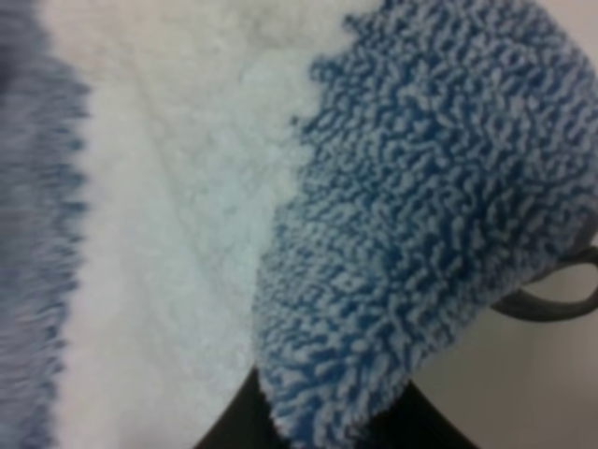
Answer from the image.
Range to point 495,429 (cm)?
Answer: about 24.1 centimeters
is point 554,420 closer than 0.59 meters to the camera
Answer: yes
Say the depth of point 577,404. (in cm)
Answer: about 24.5 centimeters
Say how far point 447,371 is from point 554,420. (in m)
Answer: about 0.056 meters
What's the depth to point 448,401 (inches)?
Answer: about 9.2 inches
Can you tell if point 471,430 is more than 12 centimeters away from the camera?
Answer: yes
